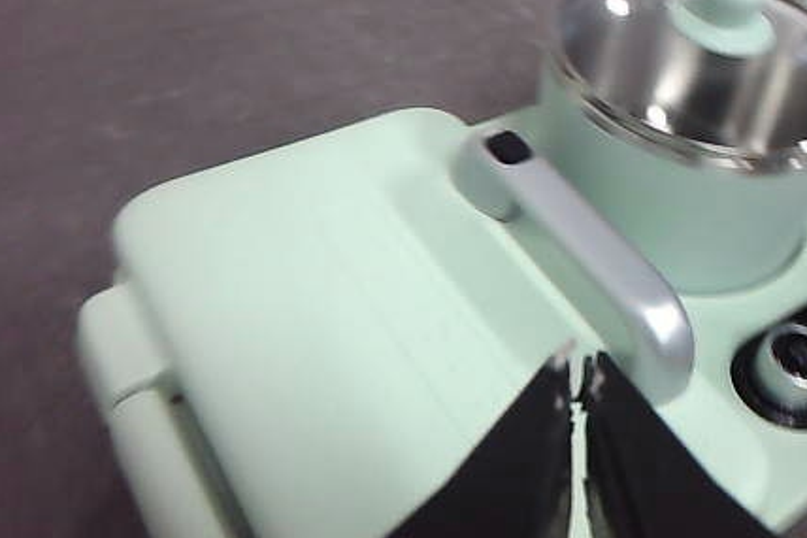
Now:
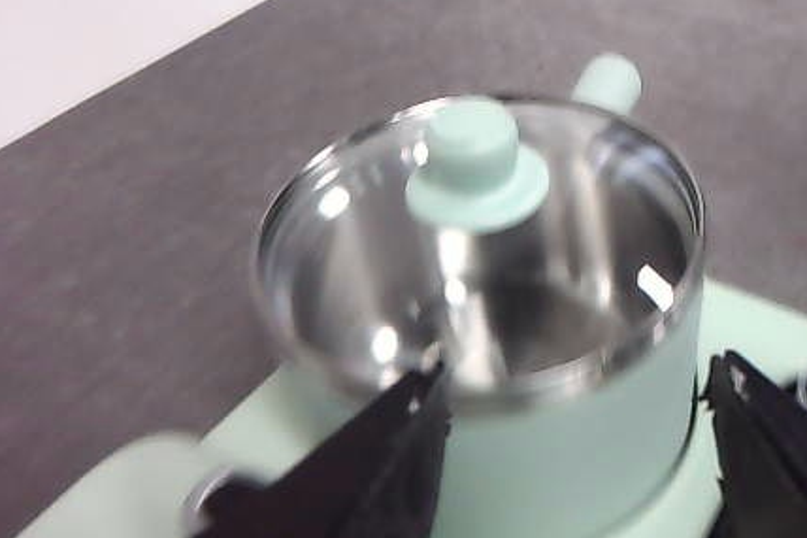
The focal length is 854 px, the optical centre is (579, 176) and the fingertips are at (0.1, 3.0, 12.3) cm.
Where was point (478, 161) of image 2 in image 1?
[732, 2]
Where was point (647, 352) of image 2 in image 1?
[784, 172]
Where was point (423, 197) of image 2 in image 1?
[683, 16]
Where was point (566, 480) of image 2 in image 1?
[698, 234]
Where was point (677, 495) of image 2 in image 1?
[763, 294]
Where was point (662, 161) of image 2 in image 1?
out of view
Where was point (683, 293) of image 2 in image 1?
out of view
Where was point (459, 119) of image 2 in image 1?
out of view
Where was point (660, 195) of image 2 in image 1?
out of view
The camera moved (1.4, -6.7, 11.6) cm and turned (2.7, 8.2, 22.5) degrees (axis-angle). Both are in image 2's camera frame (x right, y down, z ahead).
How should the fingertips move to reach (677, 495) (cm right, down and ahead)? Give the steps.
Match in image 1: (763, 294)
Lens distortion: small
Without the rotation = (763, 294) rotated by (-2.7, -8.2, -22.5) degrees = (680, 276)
Shift in y = 276 - 495 = -219 px
Pixels from centre = 276 - 176 = 100 px
Depth = (focal length * move down - pixels from centre * move ahead) / shift = (854 * (-6.7) - 100 * 11.6) / (-219) = (-5721.8 - 1160) / (-219) = -6881.8 / (-219) = 31.4 cm
Right of the camera = (x - centre x) * depth / focal length = (677 - 579) * 31.4 / 854 = 3.6 cm
Down from the camera = (y - centre y) * depth / focal length = (495 - 176) * 31.4 / 854 = 11.7 cm
From the fingertips = (right, down, depth) - fingertips = (3.6, 11.7, 31.4) - (0.1, 3.0, 12.3) = (3.5, 8.7, 19.1) cm
Between the fingers? no
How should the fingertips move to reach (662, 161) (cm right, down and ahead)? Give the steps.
Match in image 1: out of view, so can't triangulate
Estimated depth ≈ 32.4 cm
Right of the camera = (x - centre x) * depth / focal length = (662 - 579) * 32.4 / 854 = 3.1 cm
Down from the camera = (y - centre y) * depth / focal length = (161 - 176) * 32.4 / 854 = -0.6 cm
From the fingertips = (right, down, depth) - fingertips = (3.1, -0.6, 32.4) - (0.1, 3.0, 12.3) = (3.0, -3.6, 20.1) cm
Between the fingers? no
